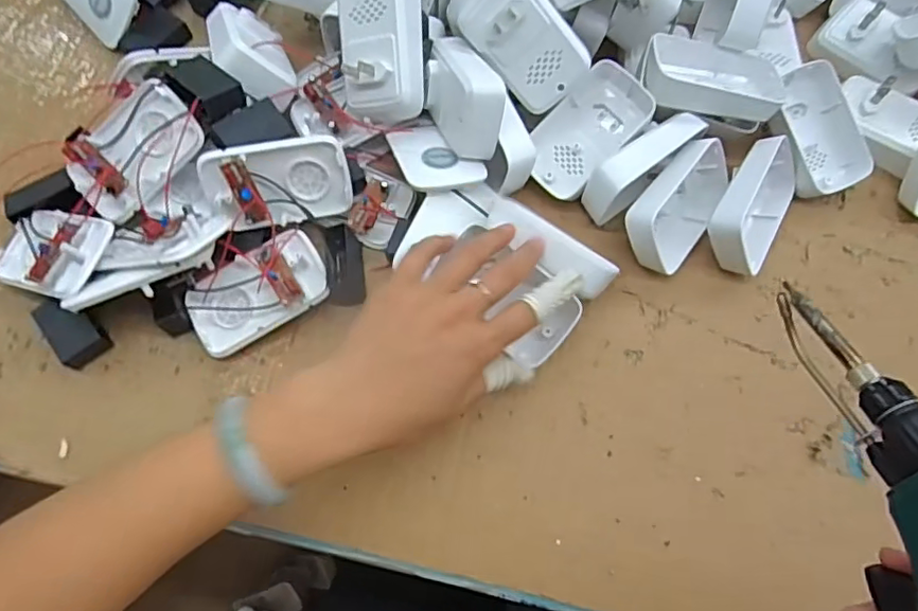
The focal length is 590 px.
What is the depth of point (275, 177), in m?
0.392
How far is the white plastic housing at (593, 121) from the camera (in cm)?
44.0
